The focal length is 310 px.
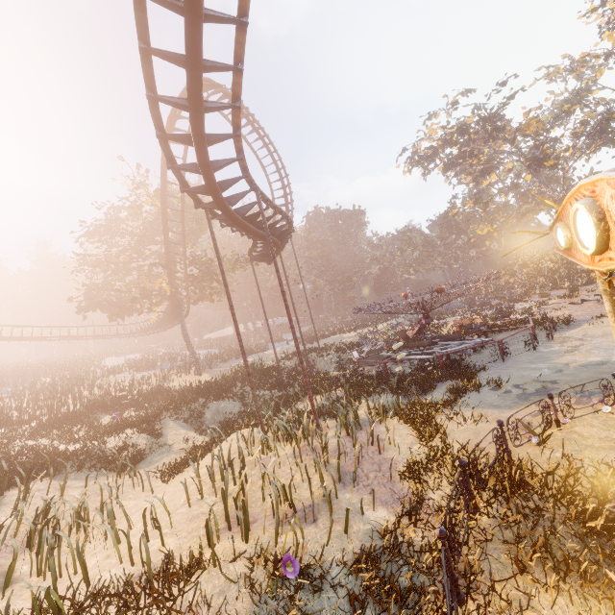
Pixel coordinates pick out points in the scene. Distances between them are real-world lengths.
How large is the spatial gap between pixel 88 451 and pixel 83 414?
8.45 meters

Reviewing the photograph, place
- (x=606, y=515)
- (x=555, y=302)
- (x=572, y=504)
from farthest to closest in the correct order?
(x=555, y=302) > (x=572, y=504) > (x=606, y=515)

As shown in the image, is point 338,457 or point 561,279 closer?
point 338,457

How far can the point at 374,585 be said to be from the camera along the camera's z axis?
5270mm

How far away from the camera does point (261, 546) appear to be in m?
6.02

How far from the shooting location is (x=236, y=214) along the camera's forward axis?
11.3 m

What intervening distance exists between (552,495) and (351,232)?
76888 millimetres

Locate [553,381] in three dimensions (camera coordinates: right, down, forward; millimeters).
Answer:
(9157, 2742, 11469)

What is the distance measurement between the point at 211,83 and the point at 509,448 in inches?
1092

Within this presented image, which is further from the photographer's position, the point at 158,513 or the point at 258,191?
the point at 258,191

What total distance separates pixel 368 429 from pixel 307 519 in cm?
519

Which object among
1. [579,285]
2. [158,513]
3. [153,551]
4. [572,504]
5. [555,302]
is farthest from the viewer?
[579,285]

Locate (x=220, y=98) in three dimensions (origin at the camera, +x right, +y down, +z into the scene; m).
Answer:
(-7.12, -17.12, 25.19)

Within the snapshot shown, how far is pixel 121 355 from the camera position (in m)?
54.6

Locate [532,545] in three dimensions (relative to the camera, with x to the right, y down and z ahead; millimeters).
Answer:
(3950, 4169, 5391)

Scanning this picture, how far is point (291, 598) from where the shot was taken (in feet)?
16.4

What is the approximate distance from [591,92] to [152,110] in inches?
1951

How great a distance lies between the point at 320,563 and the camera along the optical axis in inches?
225

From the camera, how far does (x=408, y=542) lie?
5.84 metres

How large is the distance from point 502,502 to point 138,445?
14339 mm

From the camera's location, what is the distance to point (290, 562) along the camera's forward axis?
506 cm

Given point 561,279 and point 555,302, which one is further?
point 561,279

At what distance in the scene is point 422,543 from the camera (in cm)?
565
